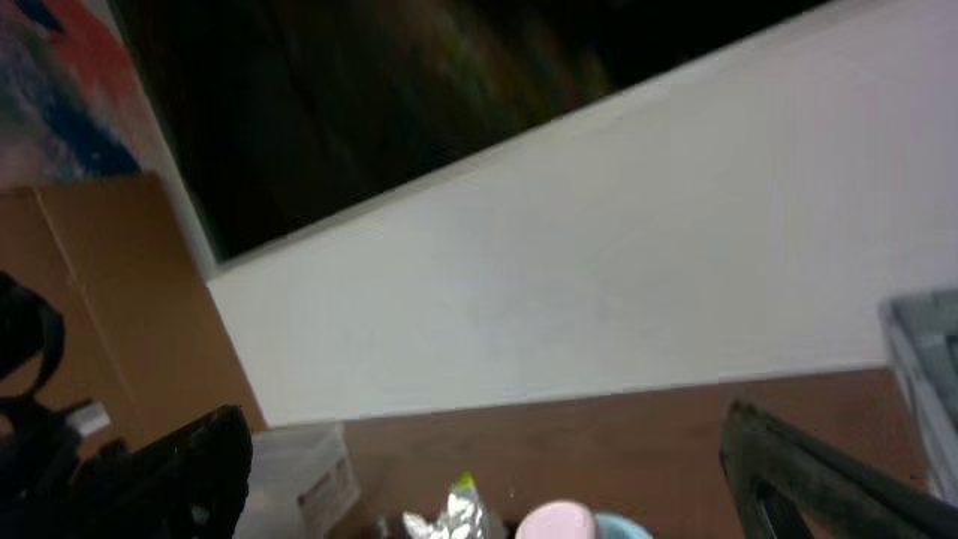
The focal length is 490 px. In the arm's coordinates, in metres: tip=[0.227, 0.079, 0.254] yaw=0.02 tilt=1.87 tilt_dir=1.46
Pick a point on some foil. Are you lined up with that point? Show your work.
Foil: at (448, 517)
Where the gripper would land, going straight down: below the image
Gap right in the image ≈ -0.106 m
Gap up in the image ≈ 0.315 m
Image right, in the arm's axes = (cos(yaw), sin(yaw)) = (cos(0.02), sin(0.02)) = (1.000, 0.020)
Image up, in the arm's axes = (-sin(yaw), cos(yaw)) = (-0.020, 1.000)
Move = gap right × image right + gap up × image up = -0.106 × (1.000, 0.020) + 0.315 × (-0.020, 1.000) = (-0.112, 0.313) m
New position = tip + move = (0.227, 0.079) + (-0.112, 0.313) = (0.115, 0.392) m
Distance to move = √((-0.112)² + 0.313²) = 0.332 m
Lined up (within 0.02 m)? 0.332 ≥ 0.02, so no
